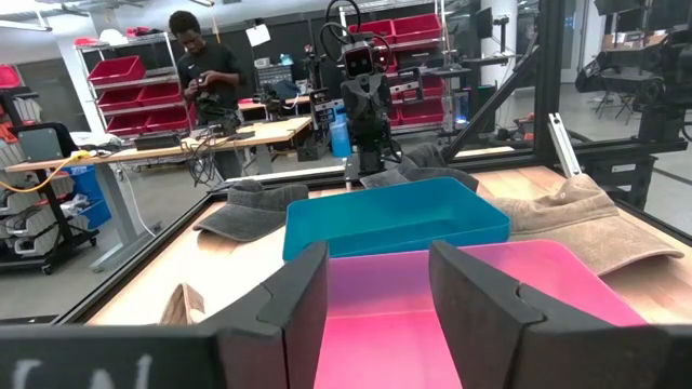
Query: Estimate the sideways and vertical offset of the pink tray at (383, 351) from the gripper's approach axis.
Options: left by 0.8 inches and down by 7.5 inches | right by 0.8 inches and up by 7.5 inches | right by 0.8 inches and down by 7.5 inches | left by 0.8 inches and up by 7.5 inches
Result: right by 0.8 inches and down by 7.5 inches
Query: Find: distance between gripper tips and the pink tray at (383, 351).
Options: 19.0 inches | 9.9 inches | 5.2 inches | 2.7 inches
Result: 9.9 inches
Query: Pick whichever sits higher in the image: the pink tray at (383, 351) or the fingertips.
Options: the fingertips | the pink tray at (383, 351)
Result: the fingertips
